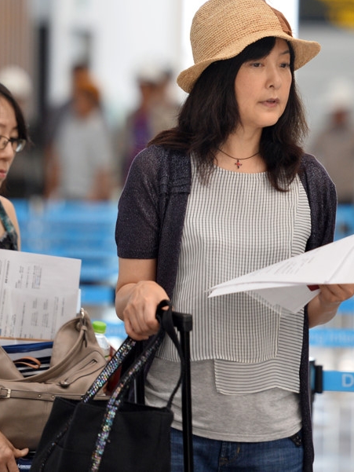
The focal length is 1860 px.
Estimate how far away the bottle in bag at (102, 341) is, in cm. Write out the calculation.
Edge pixels: (97, 320), (109, 358)
Physical span ≈ 10.4 cm
Span in the image = √((109 − 97)² + (358 − 320)²) = 40 px
Depth = focal length × physical span / span in the image = 1860 × 10.4 / 40 = 483.6 cm
